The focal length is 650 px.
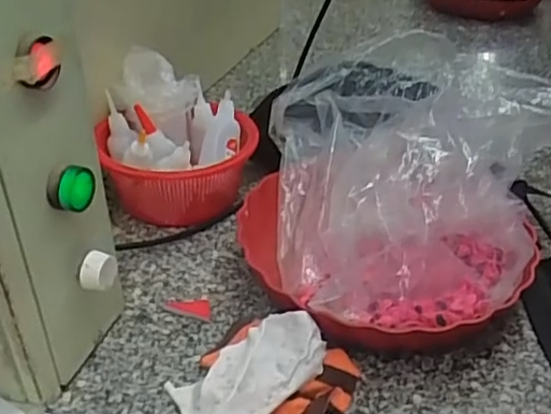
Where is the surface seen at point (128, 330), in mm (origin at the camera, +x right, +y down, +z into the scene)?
(-112, 95, 511)

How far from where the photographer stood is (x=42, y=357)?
1.393ft

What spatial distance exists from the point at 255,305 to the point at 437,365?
0.154 metres

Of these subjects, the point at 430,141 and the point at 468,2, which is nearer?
the point at 430,141

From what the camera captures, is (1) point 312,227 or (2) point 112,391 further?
(1) point 312,227

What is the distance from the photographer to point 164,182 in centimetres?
56.9

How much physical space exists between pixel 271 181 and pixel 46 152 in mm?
242

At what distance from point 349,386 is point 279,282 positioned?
0.126 m

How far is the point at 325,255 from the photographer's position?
1.725 feet

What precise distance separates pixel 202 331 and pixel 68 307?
106 mm

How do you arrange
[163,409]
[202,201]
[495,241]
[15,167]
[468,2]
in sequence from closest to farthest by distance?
[15,167] < [163,409] < [495,241] < [202,201] < [468,2]

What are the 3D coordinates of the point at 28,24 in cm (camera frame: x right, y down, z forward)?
(-12.8, -9.5, 35.4)

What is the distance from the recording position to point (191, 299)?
1.758 feet

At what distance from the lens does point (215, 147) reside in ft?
2.230

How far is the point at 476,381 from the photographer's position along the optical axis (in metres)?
0.463

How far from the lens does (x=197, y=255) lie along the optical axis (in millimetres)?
589

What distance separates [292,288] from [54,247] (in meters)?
0.182

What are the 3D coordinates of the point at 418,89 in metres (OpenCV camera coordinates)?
(0.144, -0.118, 0.645)

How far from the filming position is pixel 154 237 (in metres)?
0.613

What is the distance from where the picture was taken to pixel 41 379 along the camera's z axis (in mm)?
429

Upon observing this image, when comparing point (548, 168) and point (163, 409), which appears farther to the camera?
point (548, 168)

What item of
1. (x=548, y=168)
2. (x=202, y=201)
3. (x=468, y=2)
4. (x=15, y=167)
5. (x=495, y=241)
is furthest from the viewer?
(x=468, y=2)

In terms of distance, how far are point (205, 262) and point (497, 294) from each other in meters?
0.250
